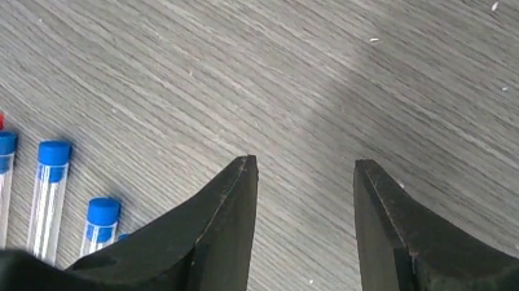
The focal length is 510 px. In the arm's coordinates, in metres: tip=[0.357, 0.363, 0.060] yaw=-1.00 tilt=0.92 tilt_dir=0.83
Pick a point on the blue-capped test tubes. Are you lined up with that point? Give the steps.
Blue-capped test tubes: at (49, 194)
Spot straight below the gripper: (342, 157)
Gap right in the picture ≈ -0.137 m
Gap up in the picture ≈ -0.020 m
Picture right, in the arm's axes = (cos(yaw), sin(yaw)) = (cos(-1.00), sin(-1.00)) = (0.540, -0.841)
Picture up, in the arm's axes = (-sin(yaw), cos(yaw)) = (0.841, 0.540)
Move = gap right · picture right + gap up · picture up = -0.137 · (0.540, -0.841) + (-0.020) · (0.841, 0.540) = (-0.091, 0.104) m
Target = tip + move = (0.357, 0.363) + (-0.091, 0.104) = (0.266, 0.467) m
Distance to move = √((-0.091)² + 0.104²) = 0.138 m
Lined up (within 0.02 m)? 0.138 ≥ 0.02, so no
